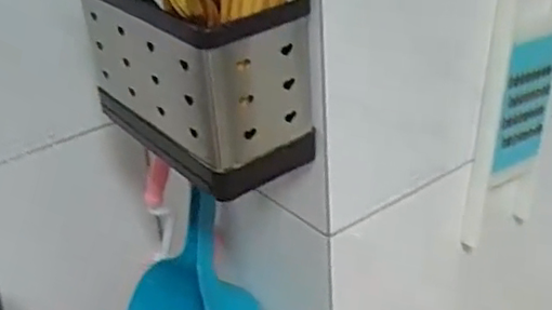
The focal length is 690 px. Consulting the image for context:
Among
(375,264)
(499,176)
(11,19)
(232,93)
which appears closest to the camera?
(232,93)

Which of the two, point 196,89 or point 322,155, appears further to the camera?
point 322,155

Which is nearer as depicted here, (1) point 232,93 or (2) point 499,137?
(1) point 232,93

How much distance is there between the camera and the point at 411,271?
775mm

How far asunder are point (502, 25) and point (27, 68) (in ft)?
1.888

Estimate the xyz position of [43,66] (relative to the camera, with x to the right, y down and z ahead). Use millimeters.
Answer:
(-300, -115, 876)

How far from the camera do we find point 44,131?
0.895 metres

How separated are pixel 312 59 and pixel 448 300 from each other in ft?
1.413

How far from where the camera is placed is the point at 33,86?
2.856 ft

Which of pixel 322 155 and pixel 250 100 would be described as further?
pixel 322 155

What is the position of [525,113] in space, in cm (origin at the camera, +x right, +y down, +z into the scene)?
(22.4, -3.7, 63.0)

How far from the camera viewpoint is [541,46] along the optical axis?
608mm

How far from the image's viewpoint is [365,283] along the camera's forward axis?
2.431ft

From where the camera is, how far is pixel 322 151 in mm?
515

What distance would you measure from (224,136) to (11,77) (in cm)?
48.9

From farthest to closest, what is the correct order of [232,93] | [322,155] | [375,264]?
[375,264], [322,155], [232,93]

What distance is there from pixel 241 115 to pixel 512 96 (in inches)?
10.88

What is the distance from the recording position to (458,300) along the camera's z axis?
80.1 centimetres

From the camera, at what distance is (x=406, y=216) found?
2.512 feet

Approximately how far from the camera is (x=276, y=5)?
440 mm

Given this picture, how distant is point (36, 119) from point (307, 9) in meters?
0.539

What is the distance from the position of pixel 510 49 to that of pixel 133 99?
31.2 cm

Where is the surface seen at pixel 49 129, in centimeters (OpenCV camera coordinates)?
(-30.0, -3.4, 89.6)
